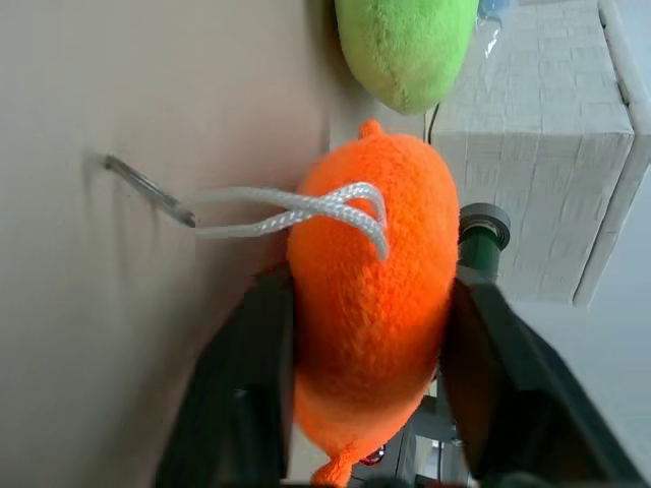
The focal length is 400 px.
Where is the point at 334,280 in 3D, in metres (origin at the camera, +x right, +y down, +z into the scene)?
(0.002, 0.006, 0.074)

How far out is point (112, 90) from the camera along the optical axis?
0.220 feet

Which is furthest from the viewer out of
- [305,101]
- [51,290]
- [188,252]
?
[305,101]

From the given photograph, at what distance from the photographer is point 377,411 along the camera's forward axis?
0.273ft

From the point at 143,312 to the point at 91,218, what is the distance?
2.2cm

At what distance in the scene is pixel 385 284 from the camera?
0.072 m

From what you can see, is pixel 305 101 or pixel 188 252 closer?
pixel 188 252

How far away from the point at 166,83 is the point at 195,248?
33 mm

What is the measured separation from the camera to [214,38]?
88 millimetres

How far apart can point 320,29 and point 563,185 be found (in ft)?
0.906

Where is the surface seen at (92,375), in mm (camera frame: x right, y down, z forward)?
(-41, 23, 70)

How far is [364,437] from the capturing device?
0.297 feet

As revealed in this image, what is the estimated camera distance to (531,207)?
35.5cm

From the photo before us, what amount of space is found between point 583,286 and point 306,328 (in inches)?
17.33

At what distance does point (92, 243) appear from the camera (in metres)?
0.067

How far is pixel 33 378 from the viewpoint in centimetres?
6.1

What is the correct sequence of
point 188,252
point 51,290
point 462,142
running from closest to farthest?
point 51,290, point 188,252, point 462,142

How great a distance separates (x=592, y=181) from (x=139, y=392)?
14.00 inches

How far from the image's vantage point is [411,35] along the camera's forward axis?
5.12 inches

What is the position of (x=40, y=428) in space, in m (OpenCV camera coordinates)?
(-0.045, 0.029, 0.063)

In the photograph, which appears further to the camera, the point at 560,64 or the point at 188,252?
the point at 560,64

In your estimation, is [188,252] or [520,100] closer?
[188,252]
